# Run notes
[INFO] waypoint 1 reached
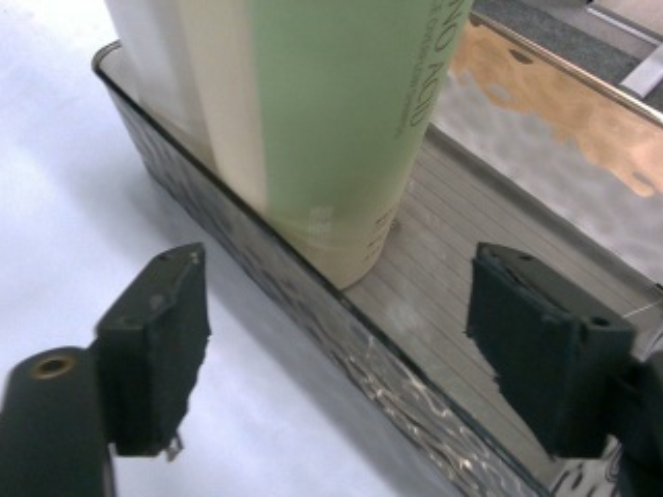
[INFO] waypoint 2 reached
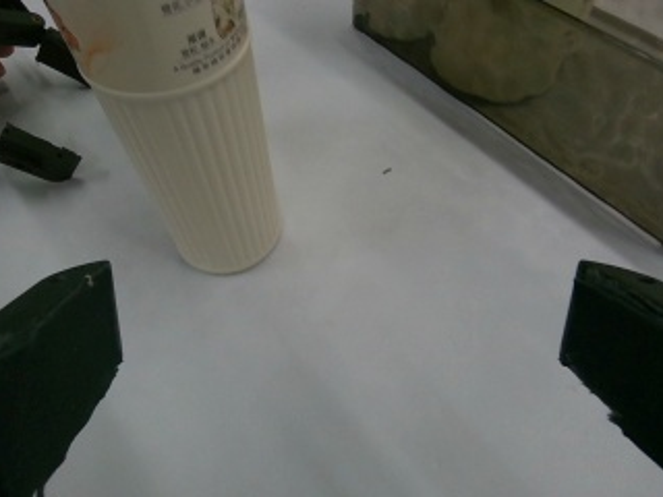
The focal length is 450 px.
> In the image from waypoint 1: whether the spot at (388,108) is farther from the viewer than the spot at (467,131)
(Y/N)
N
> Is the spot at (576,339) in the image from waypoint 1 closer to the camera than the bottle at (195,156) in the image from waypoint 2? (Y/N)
Y
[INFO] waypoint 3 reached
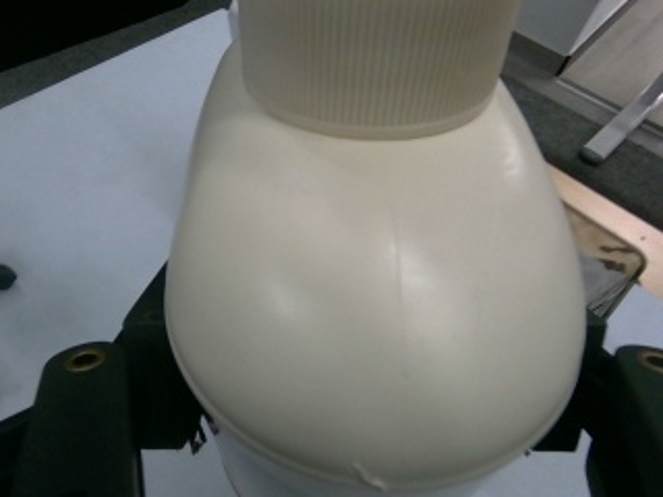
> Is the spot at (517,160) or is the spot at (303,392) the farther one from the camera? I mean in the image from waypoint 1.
the spot at (517,160)
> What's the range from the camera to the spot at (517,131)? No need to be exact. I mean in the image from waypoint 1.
around 244 mm
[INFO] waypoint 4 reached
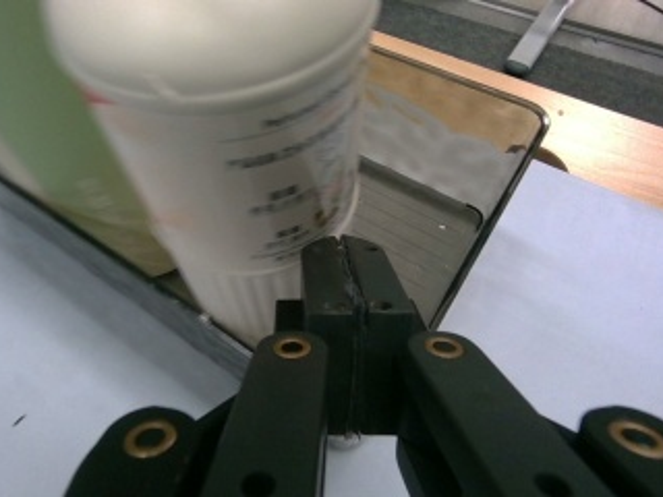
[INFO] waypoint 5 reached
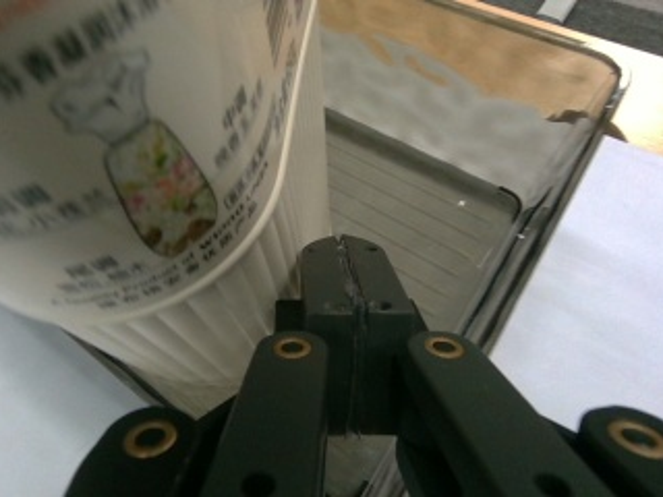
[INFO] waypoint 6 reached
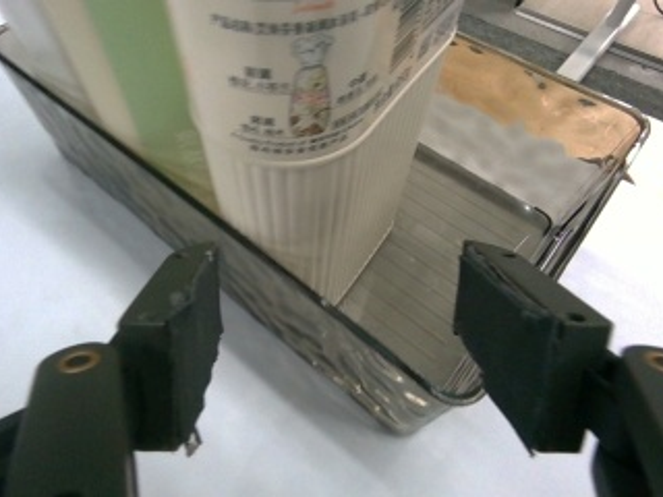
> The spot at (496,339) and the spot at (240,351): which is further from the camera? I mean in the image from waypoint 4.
the spot at (496,339)
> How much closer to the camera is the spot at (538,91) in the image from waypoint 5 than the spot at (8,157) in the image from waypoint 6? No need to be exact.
97 mm
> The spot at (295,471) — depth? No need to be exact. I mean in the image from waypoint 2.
around 180 mm
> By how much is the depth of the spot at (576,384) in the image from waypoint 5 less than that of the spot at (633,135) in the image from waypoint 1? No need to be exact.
33 mm
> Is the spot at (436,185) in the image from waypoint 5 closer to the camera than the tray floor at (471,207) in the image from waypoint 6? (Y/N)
Y
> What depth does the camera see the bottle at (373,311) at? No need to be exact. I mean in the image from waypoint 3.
around 57 mm
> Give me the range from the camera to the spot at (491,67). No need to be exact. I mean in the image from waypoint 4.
around 1311 mm
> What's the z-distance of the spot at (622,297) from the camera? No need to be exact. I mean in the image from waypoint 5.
around 185 mm
